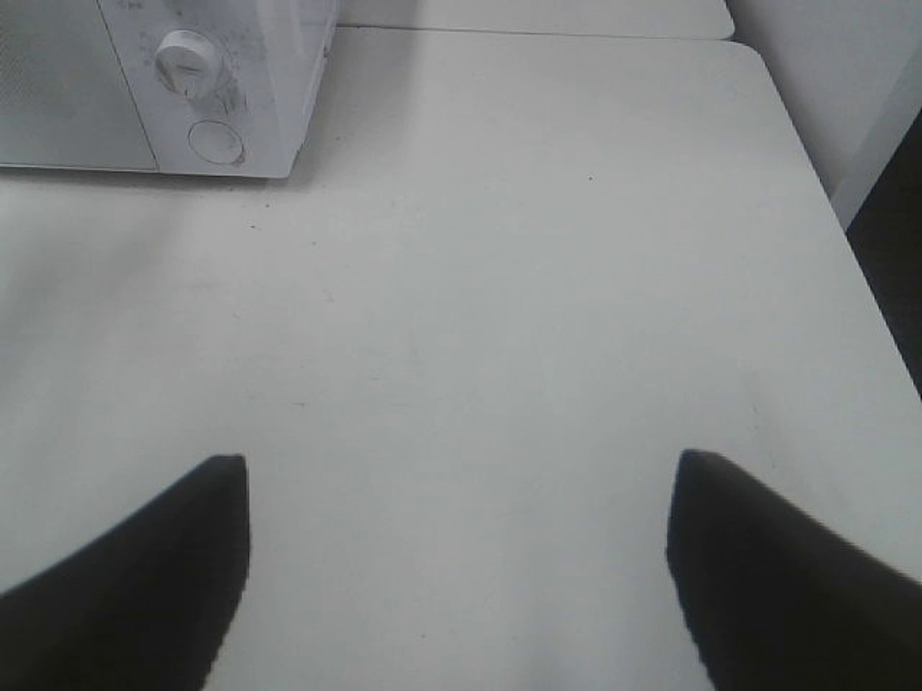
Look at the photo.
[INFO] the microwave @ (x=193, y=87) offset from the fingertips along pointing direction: 36.4 cm
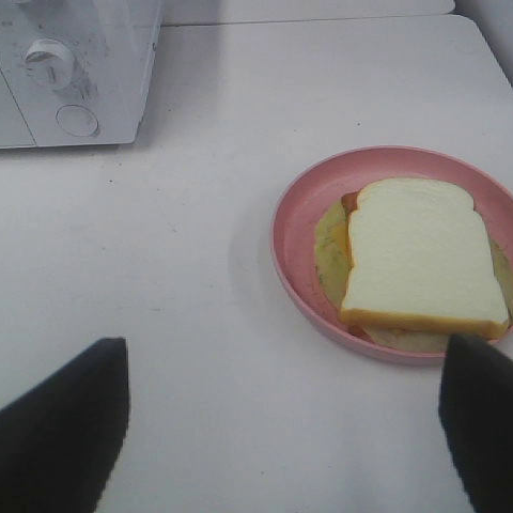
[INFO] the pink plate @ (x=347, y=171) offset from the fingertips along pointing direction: 37.1 cm
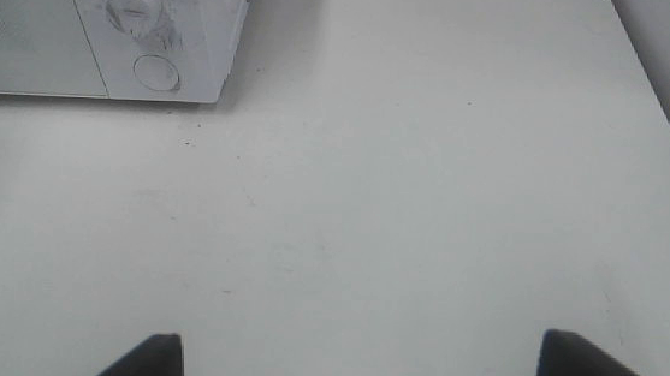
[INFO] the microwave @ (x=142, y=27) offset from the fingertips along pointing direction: 36.4 cm
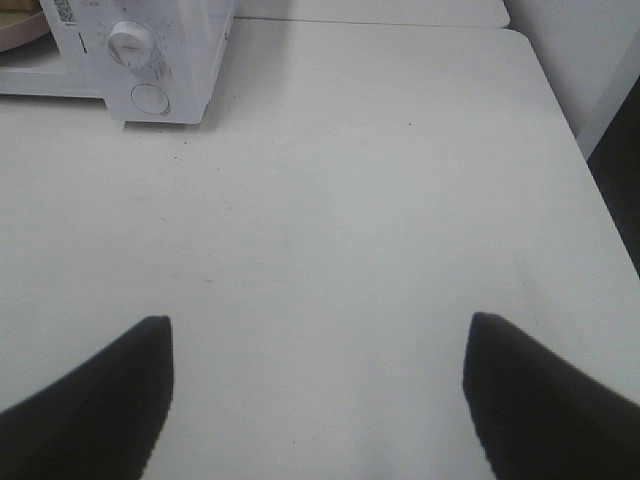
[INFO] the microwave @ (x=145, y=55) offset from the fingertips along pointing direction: 36.2 cm
